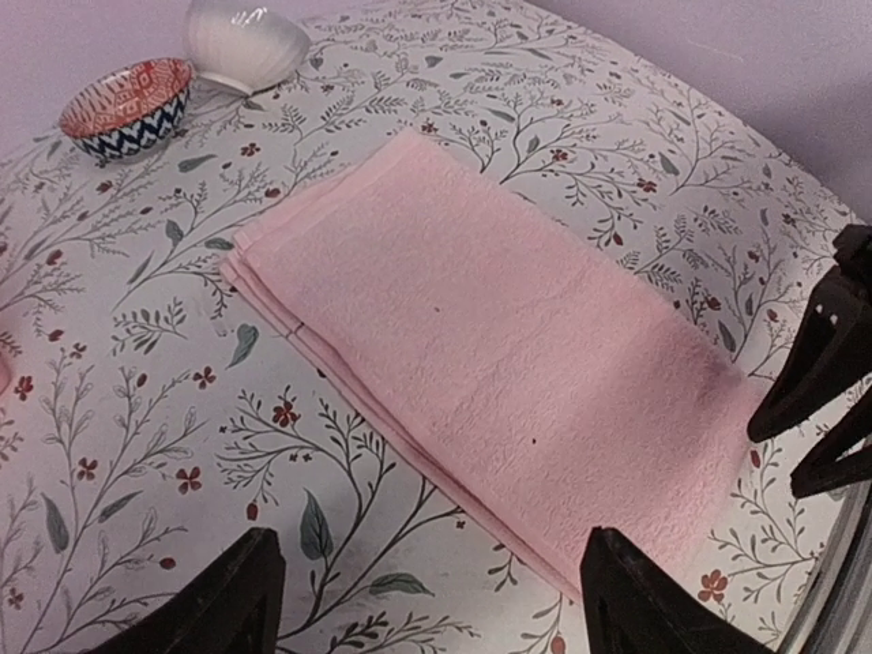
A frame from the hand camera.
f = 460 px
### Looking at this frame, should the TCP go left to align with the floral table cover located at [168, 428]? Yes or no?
Yes.

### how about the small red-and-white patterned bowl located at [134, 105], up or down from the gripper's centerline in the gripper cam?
Up.

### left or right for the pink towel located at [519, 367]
Right.

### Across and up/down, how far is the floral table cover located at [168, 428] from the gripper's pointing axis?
Left by 133 mm, down by 49 mm.

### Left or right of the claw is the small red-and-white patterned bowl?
Left.

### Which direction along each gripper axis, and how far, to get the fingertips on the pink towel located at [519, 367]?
Right by 44 mm, down by 35 mm, forward by 140 mm.

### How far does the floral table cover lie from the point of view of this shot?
204 mm.

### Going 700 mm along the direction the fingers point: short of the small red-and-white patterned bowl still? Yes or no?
No.

